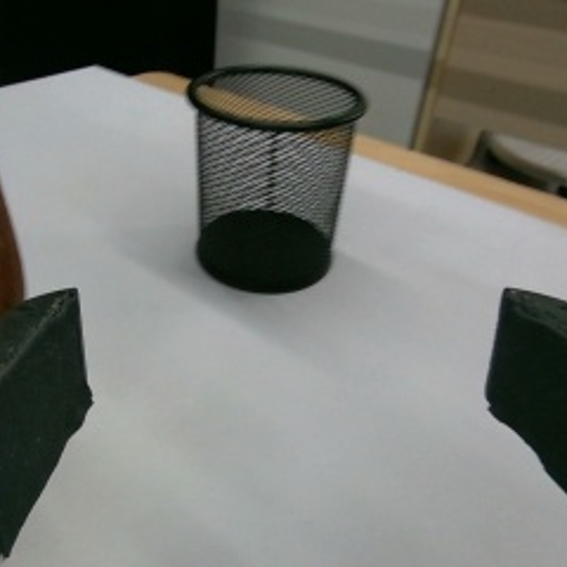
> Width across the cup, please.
7.4 centimeters
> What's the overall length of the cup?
12.6 centimeters
